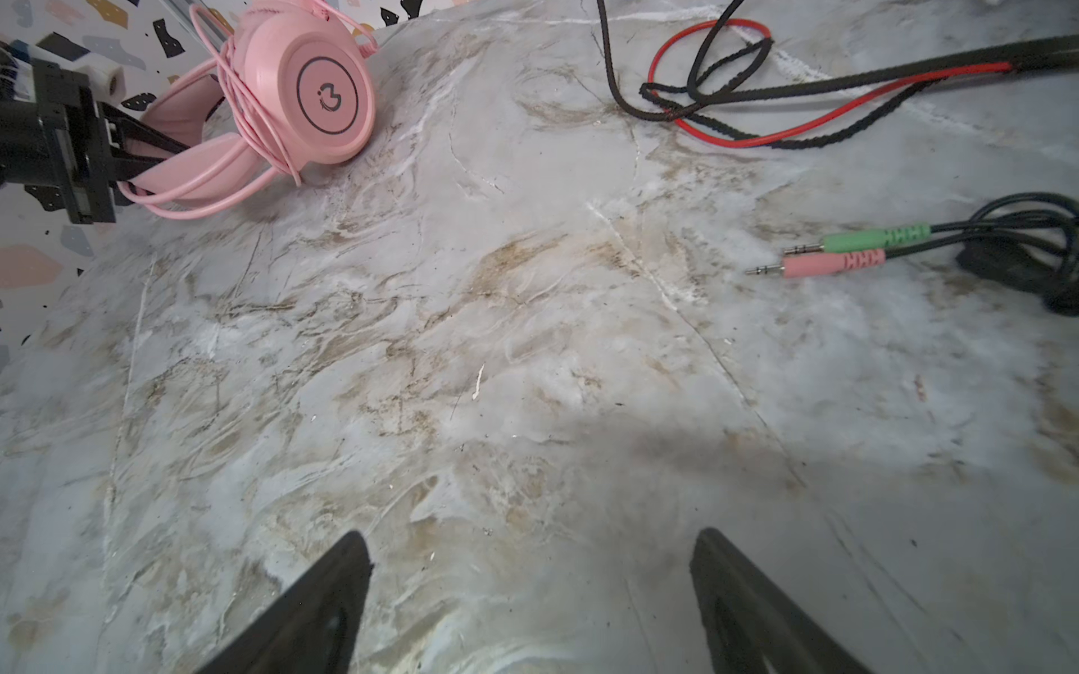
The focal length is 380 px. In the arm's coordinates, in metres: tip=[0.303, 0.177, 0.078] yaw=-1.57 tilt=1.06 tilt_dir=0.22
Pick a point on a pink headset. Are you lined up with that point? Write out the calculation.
Pink headset: at (326, 93)
Spot straight below the gripper: (586, 560)
Error right in the picture ≈ -0.173 m
Error up in the picture ≈ 0.310 m
Picture right, in the arm's axes = (cos(yaw), sin(yaw)) = (cos(-1.57), sin(-1.57)) = (0.001, -1.000)
Picture up, in the arm's axes = (-sin(yaw), cos(yaw)) = (1.000, 0.001)
Move = error right × picture right + error up × picture up = -0.173 × (0.001, -1.000) + 0.310 × (1.000, 0.001) = (0.310, 0.173) m
New position = tip + move = (0.303, 0.177) + (0.310, 0.173) = (0.613, 0.350) m
Length of the move = √(0.310² + 0.173²) = 0.355 m
Lined up (within 0.02 m)? 0.355 ≥ 0.02, so no
